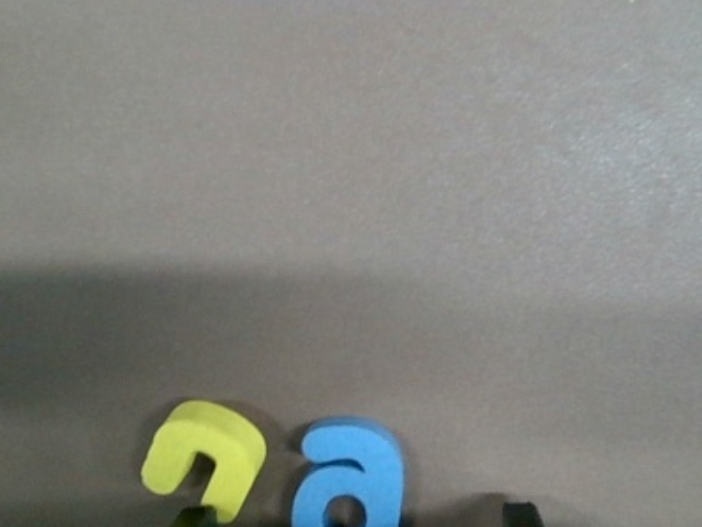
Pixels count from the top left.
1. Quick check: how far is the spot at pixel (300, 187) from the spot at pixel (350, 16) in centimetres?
4.0
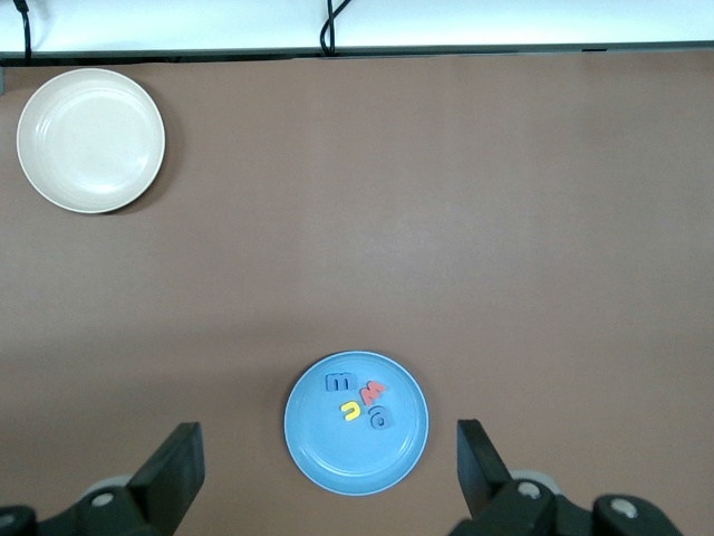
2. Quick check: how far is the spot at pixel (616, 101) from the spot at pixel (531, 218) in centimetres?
21.9
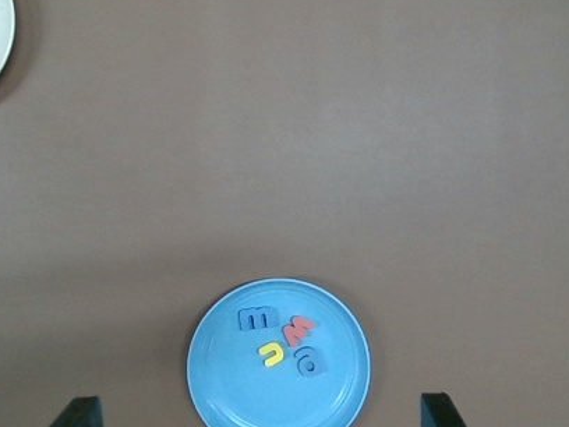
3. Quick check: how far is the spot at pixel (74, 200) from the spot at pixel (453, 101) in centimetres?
43.4
